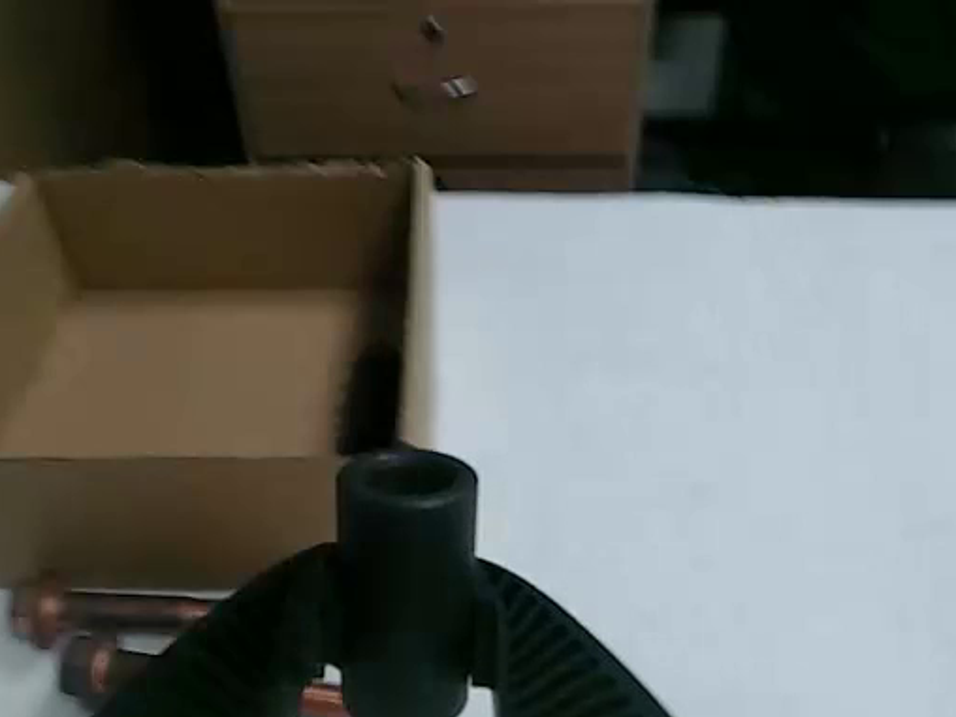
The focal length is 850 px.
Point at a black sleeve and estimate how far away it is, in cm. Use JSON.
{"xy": [403, 565], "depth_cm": 11.2}
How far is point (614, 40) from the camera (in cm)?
83.4
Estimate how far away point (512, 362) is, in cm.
28.8
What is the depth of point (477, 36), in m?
0.85
